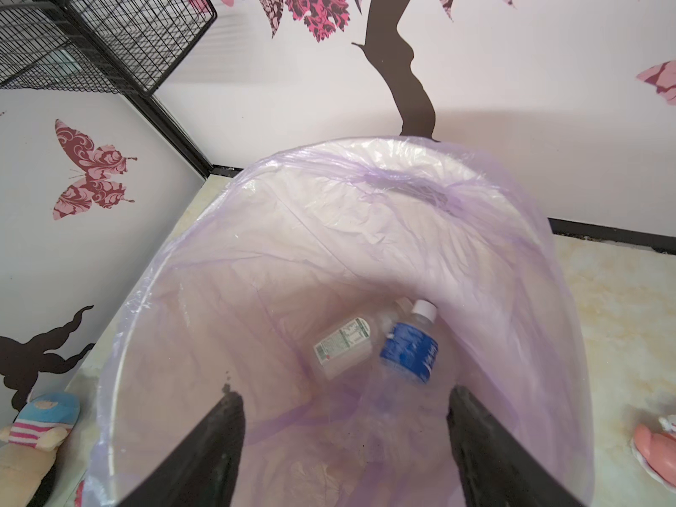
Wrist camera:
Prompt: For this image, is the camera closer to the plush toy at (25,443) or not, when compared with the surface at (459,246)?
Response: no

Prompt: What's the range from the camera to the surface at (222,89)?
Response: 0.530 m

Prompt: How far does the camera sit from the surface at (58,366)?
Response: 0.623 m

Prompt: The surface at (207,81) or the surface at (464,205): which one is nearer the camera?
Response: the surface at (464,205)

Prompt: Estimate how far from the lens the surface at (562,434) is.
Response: 0.115 m

